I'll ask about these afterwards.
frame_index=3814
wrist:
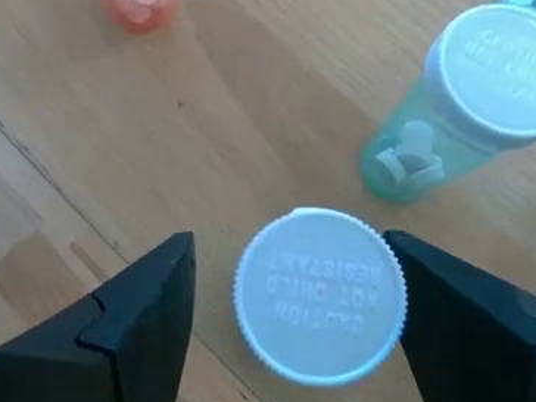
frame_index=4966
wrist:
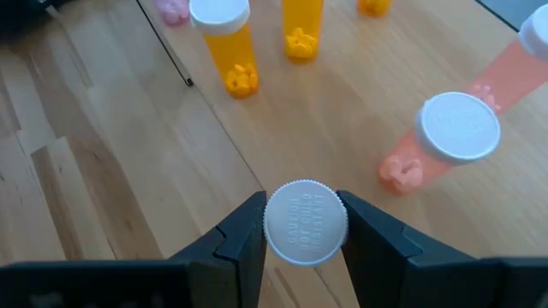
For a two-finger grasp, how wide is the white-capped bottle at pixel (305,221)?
Roughly 0.026 meters

